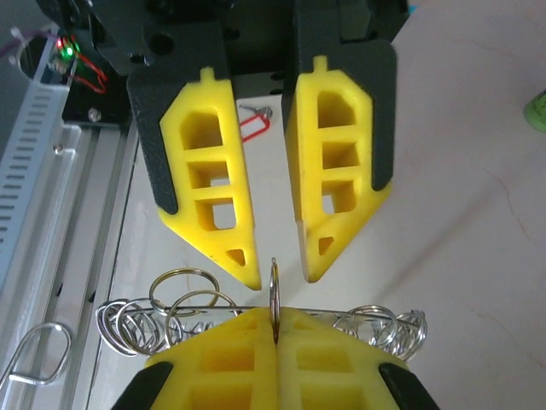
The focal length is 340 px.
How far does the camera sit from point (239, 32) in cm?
9.8

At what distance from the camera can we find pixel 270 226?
335 mm

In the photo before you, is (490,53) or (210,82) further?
(490,53)

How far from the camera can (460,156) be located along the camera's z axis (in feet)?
1.271

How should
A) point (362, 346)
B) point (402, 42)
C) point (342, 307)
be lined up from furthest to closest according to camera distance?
point (402, 42) → point (342, 307) → point (362, 346)

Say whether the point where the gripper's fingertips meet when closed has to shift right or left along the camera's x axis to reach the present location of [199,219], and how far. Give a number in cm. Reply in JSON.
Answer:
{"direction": "left", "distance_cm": 2.2}

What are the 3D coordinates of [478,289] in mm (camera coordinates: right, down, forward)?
(204, 83, 328)

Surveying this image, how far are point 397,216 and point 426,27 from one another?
298mm

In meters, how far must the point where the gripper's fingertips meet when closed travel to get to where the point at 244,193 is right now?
0.038

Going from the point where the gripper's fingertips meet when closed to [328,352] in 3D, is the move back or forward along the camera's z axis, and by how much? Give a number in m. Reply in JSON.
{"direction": "back", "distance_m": 0.022}

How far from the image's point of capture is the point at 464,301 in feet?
1.057

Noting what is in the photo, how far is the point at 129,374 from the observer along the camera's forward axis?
275 mm

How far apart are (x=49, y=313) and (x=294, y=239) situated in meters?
0.228

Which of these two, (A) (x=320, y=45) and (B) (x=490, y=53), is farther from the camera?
(B) (x=490, y=53)

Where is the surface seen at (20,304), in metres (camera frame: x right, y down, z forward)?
(-0.218, 0.086, 0.289)

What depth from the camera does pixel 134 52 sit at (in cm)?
9.8

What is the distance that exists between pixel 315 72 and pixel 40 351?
318 mm

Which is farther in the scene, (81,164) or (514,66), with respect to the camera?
(514,66)

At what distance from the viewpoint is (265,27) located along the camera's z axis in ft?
0.319

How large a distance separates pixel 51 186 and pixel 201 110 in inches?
12.36

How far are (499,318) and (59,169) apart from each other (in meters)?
0.459

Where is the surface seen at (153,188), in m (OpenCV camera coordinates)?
(-0.033, -0.005, 0.093)

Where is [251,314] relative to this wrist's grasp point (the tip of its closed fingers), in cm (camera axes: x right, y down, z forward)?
(-0.6, -0.6, -0.9)

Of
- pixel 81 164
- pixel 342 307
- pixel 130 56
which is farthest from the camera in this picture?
pixel 81 164

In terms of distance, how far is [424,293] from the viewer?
322mm

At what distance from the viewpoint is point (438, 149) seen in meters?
0.388

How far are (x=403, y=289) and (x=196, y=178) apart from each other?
28.3 cm
